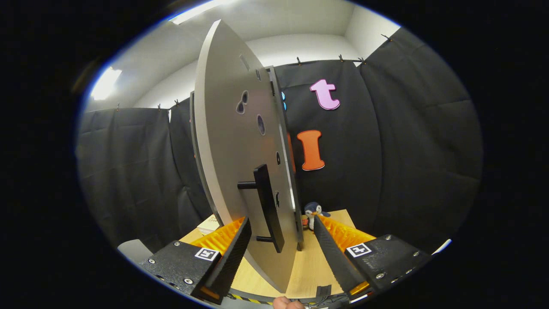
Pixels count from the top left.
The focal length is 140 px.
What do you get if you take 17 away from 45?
Taking 17 away from 45 leaves 28.
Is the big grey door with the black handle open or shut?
The grey door is standing open.
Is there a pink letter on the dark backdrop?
Yes, a pink letter t.
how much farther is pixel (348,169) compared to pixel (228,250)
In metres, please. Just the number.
0.829
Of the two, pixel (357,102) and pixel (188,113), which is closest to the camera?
pixel (357,102)
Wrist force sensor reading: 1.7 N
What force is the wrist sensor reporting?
The wrist sensor is reporting a force of 1.7 N.
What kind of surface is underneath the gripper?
It's a light-coloured wooden tabletop.
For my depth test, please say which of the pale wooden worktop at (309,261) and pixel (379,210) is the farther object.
pixel (379,210)
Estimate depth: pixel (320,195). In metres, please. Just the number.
0.981
